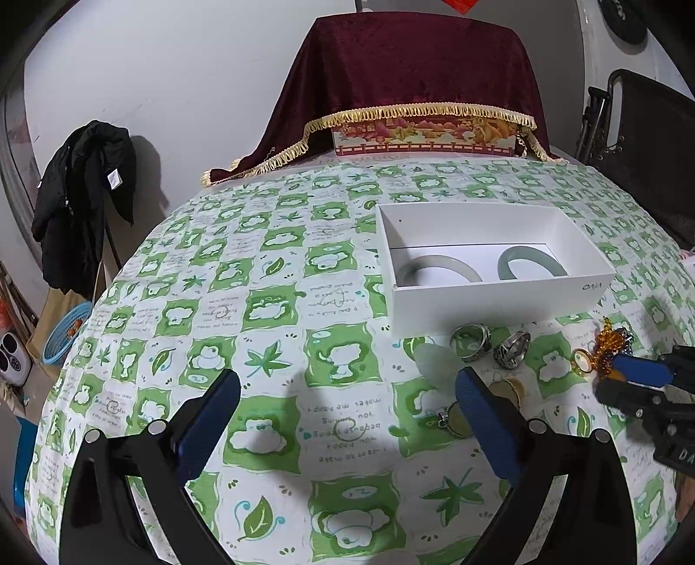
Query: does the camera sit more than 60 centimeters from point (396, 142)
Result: no
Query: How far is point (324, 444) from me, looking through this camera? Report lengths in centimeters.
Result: 12.2 centimeters.
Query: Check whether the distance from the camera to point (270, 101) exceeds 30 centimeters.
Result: yes
